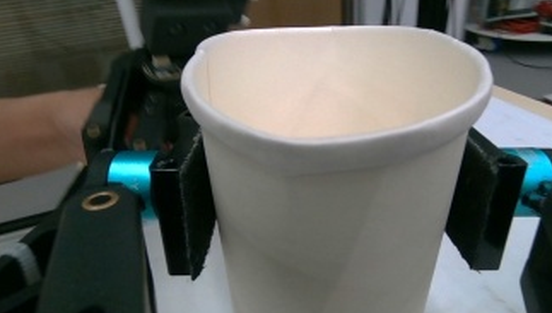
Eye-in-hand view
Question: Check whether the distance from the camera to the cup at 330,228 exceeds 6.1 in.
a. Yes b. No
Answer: b. No

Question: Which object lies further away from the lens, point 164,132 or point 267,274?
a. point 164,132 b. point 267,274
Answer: a. point 164,132

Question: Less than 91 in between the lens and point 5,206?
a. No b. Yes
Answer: b. Yes

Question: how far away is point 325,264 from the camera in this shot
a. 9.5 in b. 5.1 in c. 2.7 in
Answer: c. 2.7 in

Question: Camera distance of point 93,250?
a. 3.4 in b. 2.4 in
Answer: b. 2.4 in

